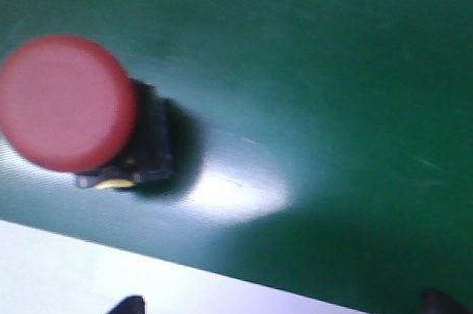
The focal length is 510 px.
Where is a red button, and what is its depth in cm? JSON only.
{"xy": [64, 105], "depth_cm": 13.3}
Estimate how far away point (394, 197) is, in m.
0.214
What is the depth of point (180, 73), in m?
0.213
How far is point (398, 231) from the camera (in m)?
0.214
